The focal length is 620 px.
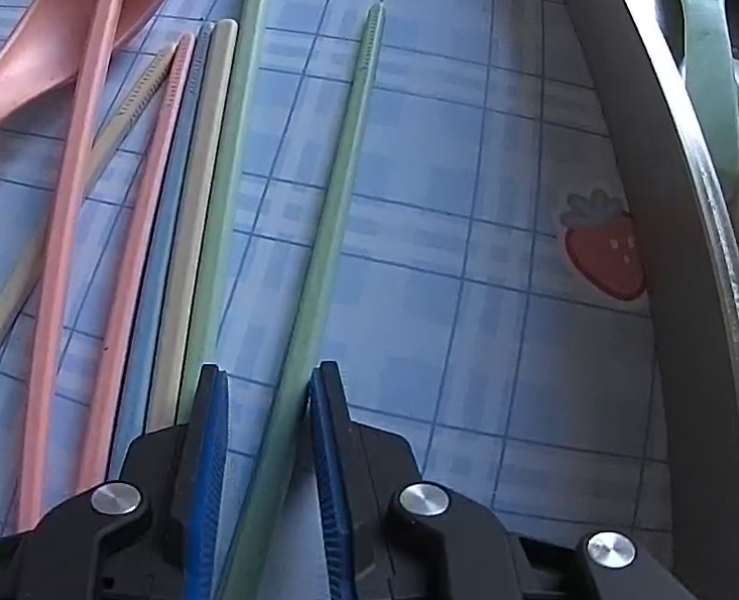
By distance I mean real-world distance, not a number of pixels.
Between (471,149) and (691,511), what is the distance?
0.104 m

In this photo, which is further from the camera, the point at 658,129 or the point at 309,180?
the point at 309,180

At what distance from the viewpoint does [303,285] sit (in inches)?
5.57

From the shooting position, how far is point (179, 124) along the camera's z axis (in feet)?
0.494

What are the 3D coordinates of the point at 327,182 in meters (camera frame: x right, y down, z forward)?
(-0.010, -0.029, 0.152)

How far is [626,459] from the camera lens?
0.132 meters

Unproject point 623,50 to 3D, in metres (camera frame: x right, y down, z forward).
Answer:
(0.066, -0.059, 0.137)

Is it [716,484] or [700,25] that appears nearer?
[716,484]

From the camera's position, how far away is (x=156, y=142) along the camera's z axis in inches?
5.85

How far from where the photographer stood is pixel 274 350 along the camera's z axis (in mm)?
137

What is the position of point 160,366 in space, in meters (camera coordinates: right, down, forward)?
(-0.045, 0.015, 0.130)

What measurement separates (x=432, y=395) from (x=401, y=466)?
0.037 meters

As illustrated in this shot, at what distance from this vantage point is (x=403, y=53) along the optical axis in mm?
167

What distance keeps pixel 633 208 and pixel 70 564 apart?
144 mm

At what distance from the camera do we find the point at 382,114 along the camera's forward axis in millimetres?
160

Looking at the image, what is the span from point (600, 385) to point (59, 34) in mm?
172

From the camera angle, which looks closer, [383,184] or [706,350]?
[706,350]

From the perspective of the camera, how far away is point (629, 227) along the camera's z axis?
0.497 ft

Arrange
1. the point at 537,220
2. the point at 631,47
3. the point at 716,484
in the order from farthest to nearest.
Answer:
1. the point at 537,220
2. the point at 631,47
3. the point at 716,484

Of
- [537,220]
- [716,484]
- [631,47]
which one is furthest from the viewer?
[537,220]

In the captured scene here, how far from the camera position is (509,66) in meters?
0.167

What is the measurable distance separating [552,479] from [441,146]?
86 mm

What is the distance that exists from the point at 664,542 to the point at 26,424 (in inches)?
5.82
